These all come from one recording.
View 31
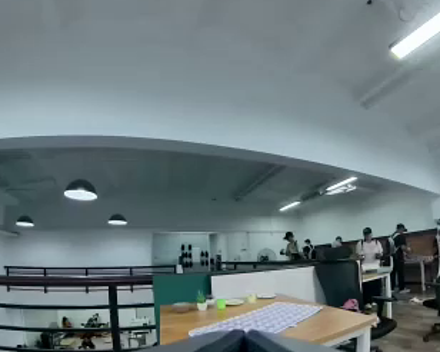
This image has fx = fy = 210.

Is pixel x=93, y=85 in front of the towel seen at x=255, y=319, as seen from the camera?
No

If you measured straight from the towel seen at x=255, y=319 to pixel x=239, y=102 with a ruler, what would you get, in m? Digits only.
2.24

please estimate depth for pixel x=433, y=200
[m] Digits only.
3.73

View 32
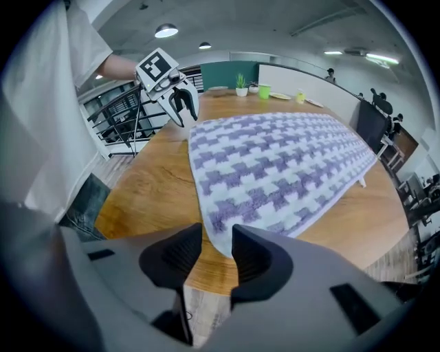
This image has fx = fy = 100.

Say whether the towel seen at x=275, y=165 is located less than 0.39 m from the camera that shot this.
Yes

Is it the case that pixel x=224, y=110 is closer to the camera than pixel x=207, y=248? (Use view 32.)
No

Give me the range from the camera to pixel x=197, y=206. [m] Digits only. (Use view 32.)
0.15

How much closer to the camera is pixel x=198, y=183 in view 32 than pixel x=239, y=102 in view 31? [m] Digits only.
2.34

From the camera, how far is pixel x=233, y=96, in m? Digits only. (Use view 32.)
0.51

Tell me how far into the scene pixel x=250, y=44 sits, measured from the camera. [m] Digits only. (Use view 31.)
2.85

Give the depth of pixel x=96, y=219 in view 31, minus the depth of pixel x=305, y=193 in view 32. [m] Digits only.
6.16

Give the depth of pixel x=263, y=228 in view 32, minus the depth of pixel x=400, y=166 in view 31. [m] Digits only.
-3.11

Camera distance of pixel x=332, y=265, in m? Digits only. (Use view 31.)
1.87

